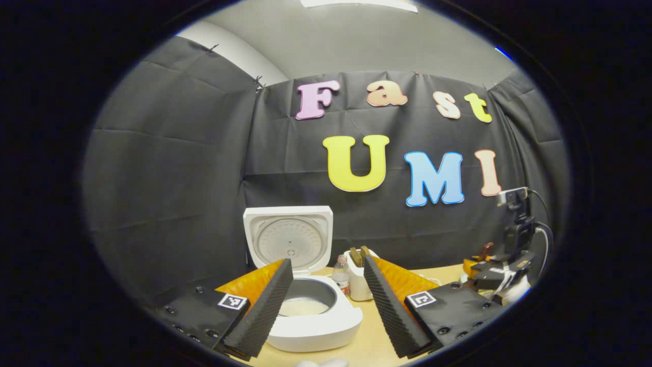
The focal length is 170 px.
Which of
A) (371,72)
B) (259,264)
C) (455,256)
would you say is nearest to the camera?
(259,264)

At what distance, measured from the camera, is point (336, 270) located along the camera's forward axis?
51.1cm

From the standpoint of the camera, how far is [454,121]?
72.7cm

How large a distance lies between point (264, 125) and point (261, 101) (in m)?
0.30

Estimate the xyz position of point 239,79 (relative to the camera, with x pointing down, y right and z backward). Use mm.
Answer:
(-907, -658, -881)

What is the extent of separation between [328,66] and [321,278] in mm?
3021

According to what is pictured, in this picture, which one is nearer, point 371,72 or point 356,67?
point 371,72

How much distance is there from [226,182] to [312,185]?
1.703 ft

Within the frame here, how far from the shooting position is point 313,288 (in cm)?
44.4

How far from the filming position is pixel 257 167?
982mm

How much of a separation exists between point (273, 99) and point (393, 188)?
1092mm

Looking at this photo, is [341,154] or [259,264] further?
[341,154]

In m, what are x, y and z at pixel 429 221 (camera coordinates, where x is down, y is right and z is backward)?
(0.236, 0.572, -0.746)

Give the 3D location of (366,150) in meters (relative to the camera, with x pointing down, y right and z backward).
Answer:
(-0.204, 0.223, -0.865)

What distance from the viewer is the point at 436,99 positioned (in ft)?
2.50

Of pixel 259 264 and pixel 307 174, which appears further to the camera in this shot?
pixel 307 174

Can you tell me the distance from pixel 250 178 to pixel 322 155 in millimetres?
499

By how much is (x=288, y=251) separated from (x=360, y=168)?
602mm

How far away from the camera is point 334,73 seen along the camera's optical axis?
3.249 ft

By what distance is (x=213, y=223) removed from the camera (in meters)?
0.71

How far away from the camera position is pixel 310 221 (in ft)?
1.53

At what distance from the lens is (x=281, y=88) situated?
1.06 meters

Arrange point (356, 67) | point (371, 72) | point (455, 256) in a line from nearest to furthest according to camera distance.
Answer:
1. point (455, 256)
2. point (371, 72)
3. point (356, 67)
